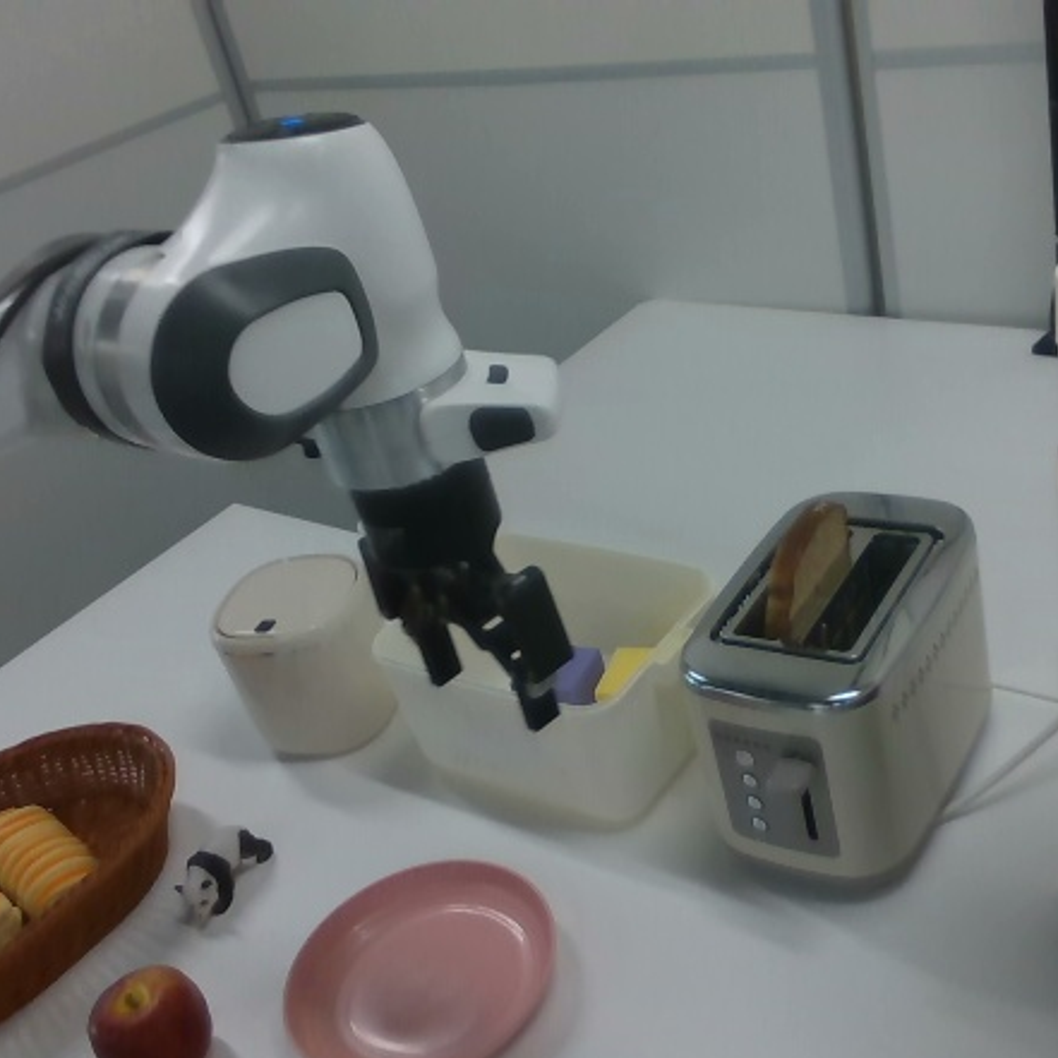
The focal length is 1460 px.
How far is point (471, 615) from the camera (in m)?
0.800
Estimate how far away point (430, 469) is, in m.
0.741
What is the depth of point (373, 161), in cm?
68.0
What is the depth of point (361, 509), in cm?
77.3
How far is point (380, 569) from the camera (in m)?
0.858
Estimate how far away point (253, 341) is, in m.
0.631
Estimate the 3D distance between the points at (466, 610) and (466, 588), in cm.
1.4
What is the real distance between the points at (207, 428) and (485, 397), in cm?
14.9
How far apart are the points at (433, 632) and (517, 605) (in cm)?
12.7
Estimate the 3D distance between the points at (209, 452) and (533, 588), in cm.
19.6
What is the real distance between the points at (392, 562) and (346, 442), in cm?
7.8
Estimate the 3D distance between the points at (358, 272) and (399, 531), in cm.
14.5
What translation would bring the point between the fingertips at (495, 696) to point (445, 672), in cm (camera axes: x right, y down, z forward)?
-3.3, -1.3, 2.6
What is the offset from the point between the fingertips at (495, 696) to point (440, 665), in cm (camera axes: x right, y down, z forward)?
-3.5, -1.7, 2.2
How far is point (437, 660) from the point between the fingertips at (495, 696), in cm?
4.6
